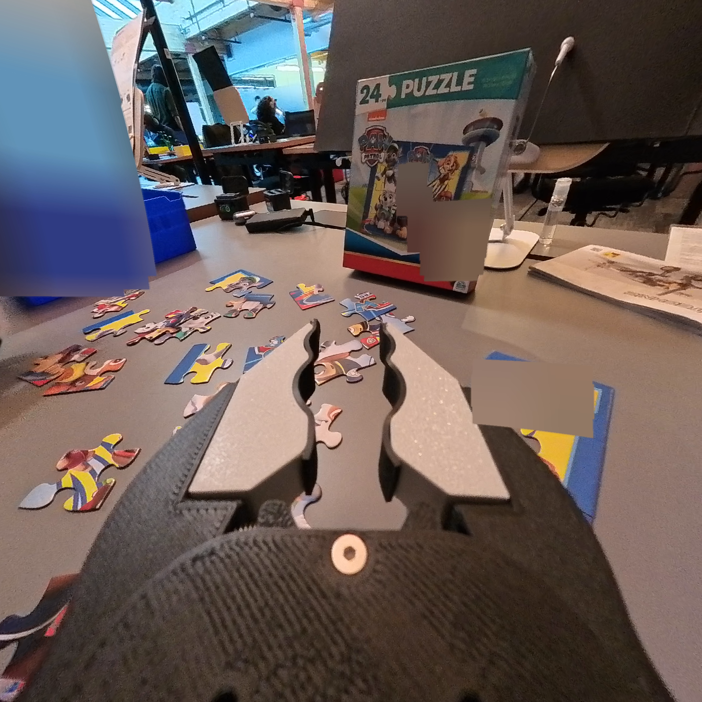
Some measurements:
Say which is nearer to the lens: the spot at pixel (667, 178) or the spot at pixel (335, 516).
spot at pixel (335, 516)
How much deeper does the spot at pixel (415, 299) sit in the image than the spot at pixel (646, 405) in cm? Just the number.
14.8
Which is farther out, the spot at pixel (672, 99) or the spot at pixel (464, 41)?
spot at pixel (464, 41)
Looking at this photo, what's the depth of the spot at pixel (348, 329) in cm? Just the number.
31.9
